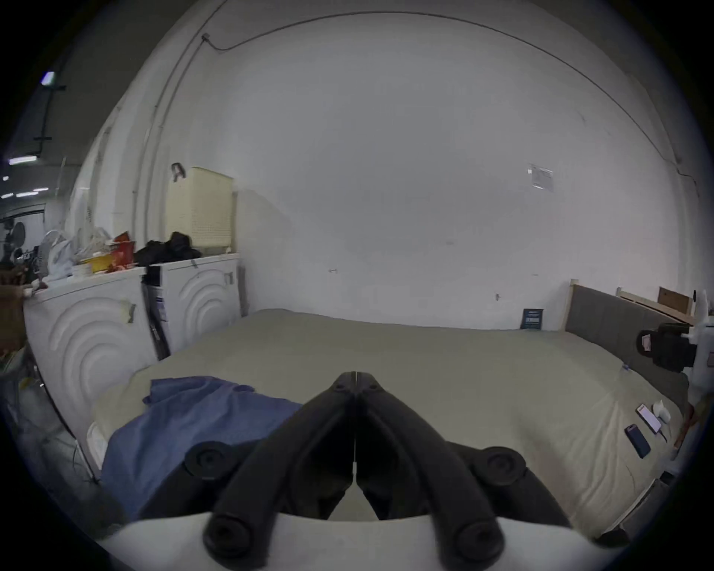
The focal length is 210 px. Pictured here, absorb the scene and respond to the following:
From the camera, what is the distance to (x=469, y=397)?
1.667ft

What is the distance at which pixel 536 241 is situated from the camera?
38.56 inches

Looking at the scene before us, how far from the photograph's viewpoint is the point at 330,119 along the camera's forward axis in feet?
3.407

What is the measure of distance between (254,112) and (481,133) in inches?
61.62

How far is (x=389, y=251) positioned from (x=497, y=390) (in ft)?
2.792

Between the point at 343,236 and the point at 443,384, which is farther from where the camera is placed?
the point at 343,236

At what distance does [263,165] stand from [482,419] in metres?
1.653

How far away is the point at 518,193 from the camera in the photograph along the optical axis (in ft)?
3.117

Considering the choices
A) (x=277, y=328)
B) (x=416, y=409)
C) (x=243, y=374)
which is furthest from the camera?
(x=277, y=328)

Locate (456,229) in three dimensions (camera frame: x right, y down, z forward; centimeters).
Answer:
(54.3, -31.6, 105.6)

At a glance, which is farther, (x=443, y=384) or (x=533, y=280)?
(x=533, y=280)

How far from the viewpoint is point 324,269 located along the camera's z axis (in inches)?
47.52

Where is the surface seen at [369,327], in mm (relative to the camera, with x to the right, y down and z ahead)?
(63, 213, 1072)

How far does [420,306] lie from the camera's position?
1.155m

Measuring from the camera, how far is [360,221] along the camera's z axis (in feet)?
3.703

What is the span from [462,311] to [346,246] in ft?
2.504

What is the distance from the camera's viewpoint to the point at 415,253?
1112mm

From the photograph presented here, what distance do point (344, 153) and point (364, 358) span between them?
1094 millimetres

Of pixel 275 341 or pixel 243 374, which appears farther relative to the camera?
pixel 275 341

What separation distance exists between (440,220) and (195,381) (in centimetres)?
128.0

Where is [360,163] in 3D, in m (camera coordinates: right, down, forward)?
(0.017, -0.699, 1.069)

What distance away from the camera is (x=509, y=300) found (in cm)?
106.9

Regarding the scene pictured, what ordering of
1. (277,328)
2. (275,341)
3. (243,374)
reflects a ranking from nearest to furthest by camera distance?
(243,374), (275,341), (277,328)
